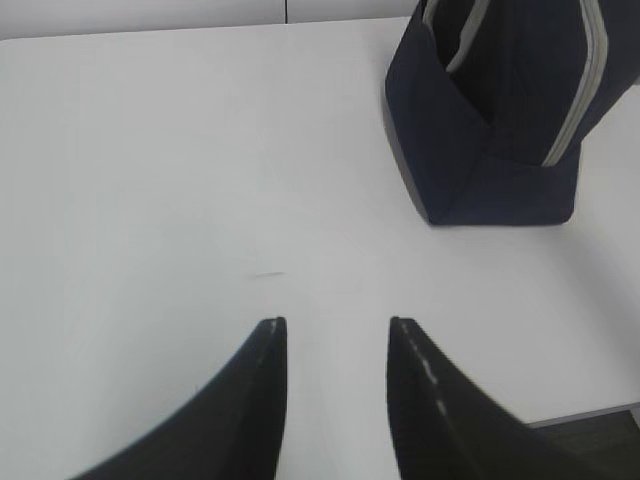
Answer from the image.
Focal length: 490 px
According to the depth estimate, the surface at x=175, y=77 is fifty-five centimetres from the camera.
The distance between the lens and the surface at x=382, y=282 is thirty-nine centimetres.
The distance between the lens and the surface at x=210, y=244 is forty-one centimetres.
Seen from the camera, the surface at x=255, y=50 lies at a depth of fifty-eight centimetres.
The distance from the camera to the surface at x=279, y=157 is forty-eight centimetres.
